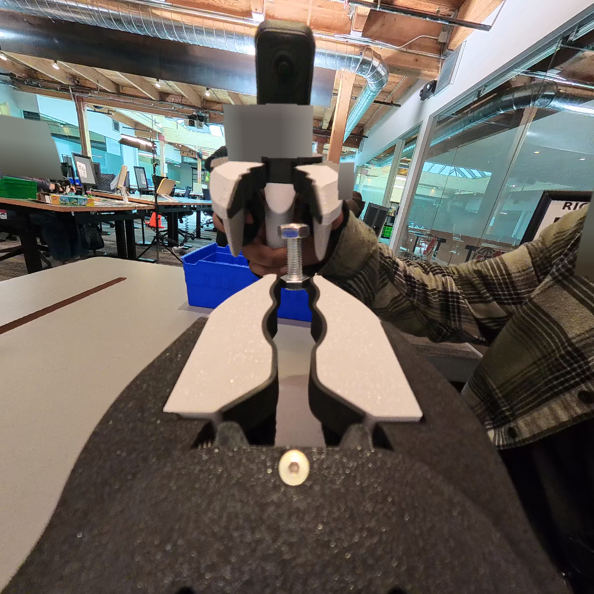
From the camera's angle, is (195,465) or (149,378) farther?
(149,378)

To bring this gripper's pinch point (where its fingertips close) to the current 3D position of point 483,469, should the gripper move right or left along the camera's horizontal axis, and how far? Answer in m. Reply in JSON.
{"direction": "right", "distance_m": 0.041}

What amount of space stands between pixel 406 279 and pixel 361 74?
405.4 cm

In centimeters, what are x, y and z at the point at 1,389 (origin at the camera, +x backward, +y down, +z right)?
(-26.3, 9.8, -31.2)

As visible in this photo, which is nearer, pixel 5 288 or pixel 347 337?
pixel 347 337

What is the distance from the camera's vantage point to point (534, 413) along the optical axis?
277mm

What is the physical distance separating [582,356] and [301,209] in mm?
306

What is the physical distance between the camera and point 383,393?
2.70 inches

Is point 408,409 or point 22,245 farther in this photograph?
point 22,245

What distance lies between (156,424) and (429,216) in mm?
4685

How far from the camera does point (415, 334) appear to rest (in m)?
0.392

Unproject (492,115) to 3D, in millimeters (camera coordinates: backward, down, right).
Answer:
(-3143, -2292, 2464)

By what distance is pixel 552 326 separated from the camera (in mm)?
271

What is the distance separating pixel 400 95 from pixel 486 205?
2.776m

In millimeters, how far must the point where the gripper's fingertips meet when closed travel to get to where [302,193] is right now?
71

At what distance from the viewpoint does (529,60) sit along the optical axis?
2172mm

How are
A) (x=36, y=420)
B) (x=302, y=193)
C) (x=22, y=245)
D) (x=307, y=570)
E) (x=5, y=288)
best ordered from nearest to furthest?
(x=307, y=570) → (x=302, y=193) → (x=36, y=420) → (x=5, y=288) → (x=22, y=245)

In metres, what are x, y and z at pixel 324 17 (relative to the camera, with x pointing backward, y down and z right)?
(-3.101, -3.482, 0.341)

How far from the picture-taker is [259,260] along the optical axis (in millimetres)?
230

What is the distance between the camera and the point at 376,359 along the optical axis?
3.10 inches

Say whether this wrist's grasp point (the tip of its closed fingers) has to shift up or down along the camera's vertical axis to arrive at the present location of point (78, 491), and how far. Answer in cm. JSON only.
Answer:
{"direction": "down", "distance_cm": 4.8}

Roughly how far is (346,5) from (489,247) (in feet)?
10.204

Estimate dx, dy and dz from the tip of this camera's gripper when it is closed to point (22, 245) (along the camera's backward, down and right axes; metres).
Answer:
(-1.780, -0.388, -2.119)

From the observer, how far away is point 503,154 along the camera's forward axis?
303.5 centimetres

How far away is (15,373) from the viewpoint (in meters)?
0.285

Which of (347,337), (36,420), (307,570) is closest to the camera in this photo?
(307,570)

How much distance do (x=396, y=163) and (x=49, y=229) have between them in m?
5.136
